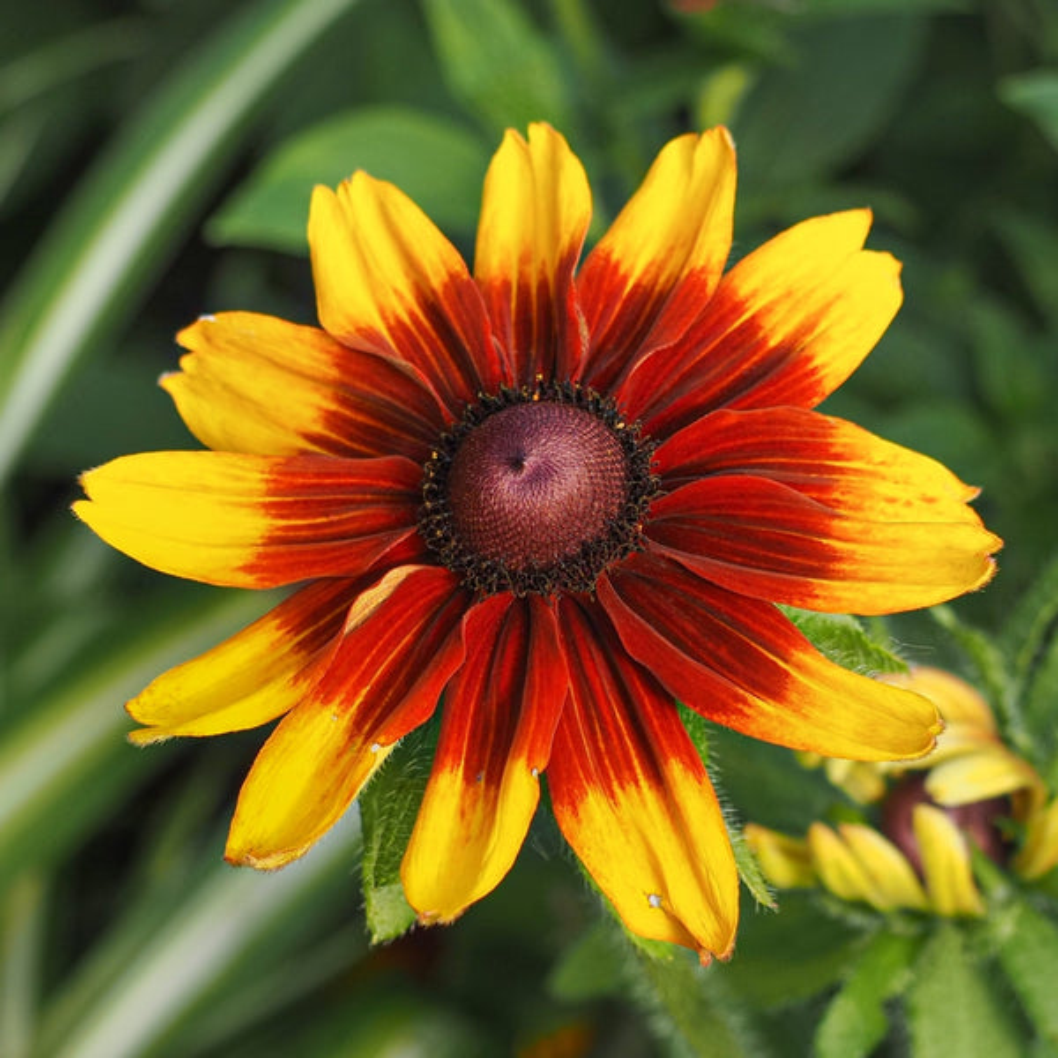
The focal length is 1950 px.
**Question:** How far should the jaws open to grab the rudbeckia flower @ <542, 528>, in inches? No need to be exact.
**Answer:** I'd put it at 3 inches.

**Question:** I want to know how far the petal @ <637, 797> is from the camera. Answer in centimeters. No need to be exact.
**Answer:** The petal @ <637, 797> sits about 16 centimeters away.

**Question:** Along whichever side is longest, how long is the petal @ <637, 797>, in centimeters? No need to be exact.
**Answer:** 3 centimeters end to end.

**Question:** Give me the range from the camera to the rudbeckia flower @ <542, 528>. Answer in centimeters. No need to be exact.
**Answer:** The rudbeckia flower @ <542, 528> sits about 17 centimeters away.

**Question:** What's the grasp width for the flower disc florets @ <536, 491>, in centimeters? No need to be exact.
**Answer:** Maybe 2 centimeters.

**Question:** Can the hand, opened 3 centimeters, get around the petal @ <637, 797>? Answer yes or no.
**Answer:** yes

